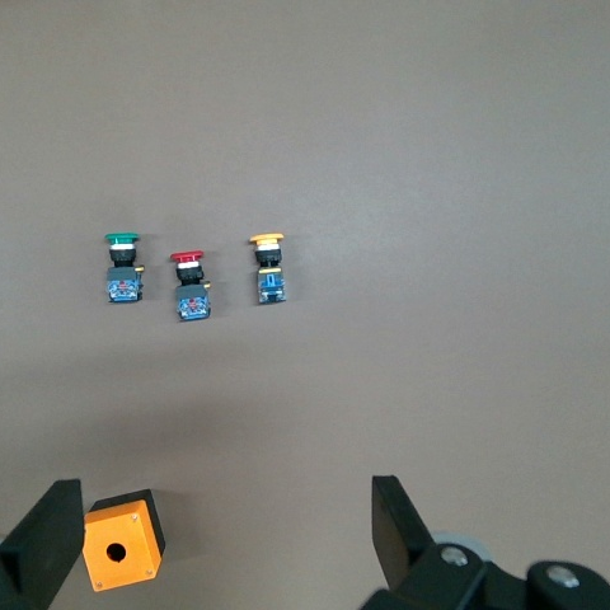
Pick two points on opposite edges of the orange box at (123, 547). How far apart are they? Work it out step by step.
Actual span ≈ 9.5 cm
Endpoints: (111, 499), (132, 583)
Span in pixels = √((132 - 111)² + (583 - 499)²) = 87 px
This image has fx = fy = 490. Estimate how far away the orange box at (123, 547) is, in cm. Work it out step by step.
Distance = focal length · actual span / span in pixels = 490 · 9.5 / 87 = 53.5 cm
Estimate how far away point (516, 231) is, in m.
0.587
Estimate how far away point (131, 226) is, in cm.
58.5
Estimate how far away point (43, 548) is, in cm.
12.2
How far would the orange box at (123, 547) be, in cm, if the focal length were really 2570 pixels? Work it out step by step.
Distance = focal length · actual span / span in pixels = 2570 · 9.5 / 87 = 280.6 cm
